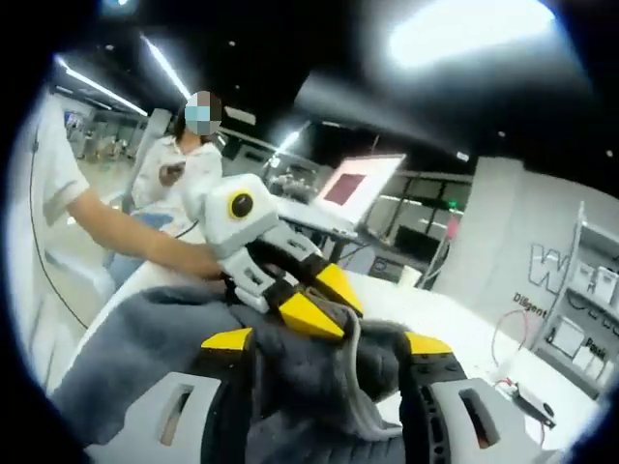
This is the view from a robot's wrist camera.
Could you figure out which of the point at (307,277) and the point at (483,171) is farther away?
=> point at (483,171)
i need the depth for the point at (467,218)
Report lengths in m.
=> 2.136
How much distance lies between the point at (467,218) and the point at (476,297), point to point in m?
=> 0.993
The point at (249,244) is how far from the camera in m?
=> 0.204
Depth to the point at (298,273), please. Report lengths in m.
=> 0.186
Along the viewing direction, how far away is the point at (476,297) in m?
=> 1.852
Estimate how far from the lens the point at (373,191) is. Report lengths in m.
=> 0.478
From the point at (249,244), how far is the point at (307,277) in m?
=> 0.074
